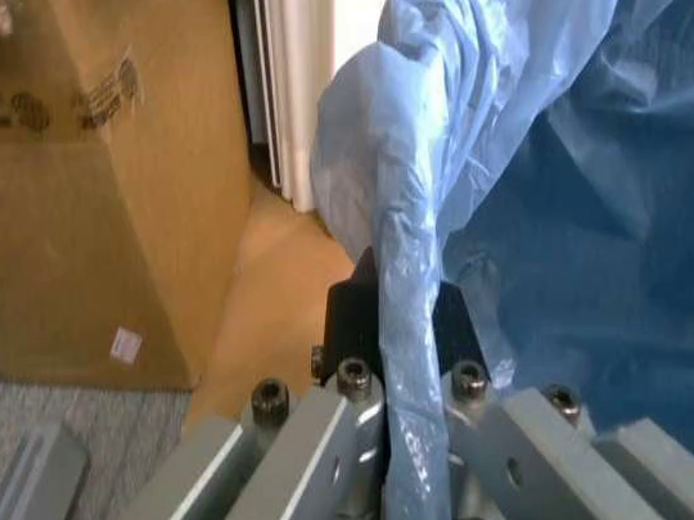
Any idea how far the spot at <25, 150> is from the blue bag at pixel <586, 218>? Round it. 44 cm
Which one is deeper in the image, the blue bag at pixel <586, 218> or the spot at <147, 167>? the spot at <147, 167>
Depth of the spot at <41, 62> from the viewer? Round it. 33 cm
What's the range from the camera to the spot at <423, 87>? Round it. 11 cm
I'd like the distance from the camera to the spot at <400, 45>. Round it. 12 cm
